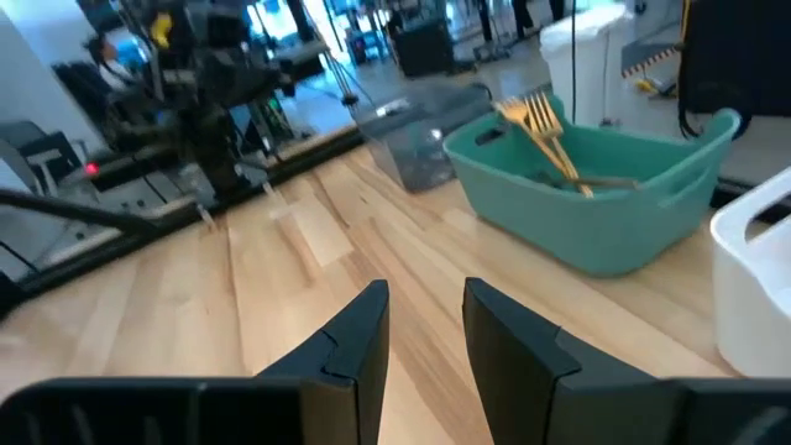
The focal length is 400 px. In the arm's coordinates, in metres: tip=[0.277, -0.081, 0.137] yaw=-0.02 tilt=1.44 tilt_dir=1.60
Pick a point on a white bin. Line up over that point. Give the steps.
White bin: at (750, 283)
Spot straight below the gripper: below the image
Gap right in the image ≈ 0.128 m
Gap up in the image ≈ 0.055 m
Image right, in the arm's axes = (cos(yaw), sin(yaw)) = (cos(-0.02), sin(-0.02)) = (1.000, -0.020)
Image up, in the arm's axes = (-sin(yaw), cos(yaw)) = (0.020, 1.000)
Move = gap right · image right + gap up · image up = 0.128 · (1.000, -0.020) + 0.055 · (0.020, 1.000) = (0.129, 0.052) m
New position = tip + move = (0.277, -0.081) + (0.129, 0.052) = (0.406, -0.029) m
Distance to move = √(0.129² + 0.052²) = 0.139 m
Lined up already (within 0.02 m)? 0.139 ≥ 0.02, so no
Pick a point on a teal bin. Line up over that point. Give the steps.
Teal bin: at (606, 233)
Spot straight below the gripper: below the image
Gap right in the image ≈ 0.103 m
Gap up in the image ≈ 0.138 m
Image right, in the arm's axes = (cos(yaw), sin(yaw)) = (cos(-0.02), sin(-0.02)) = (1.000, -0.020)
Image up, in the arm's axes = (-sin(yaw), cos(yaw)) = (0.020, 1.000)
Move = gap right · image right + gap up · image up = 0.103 · (1.000, -0.020) + 0.138 · (0.020, 1.000) = (0.106, 0.136) m
New position = tip + move = (0.277, -0.081) + (0.106, 0.136) = (0.383, 0.055) m
Distance to move = √(0.106² + 0.136²) = 0.172 m
Lined up already (within 0.02 m)? 0.172 ≥ 0.02, so no
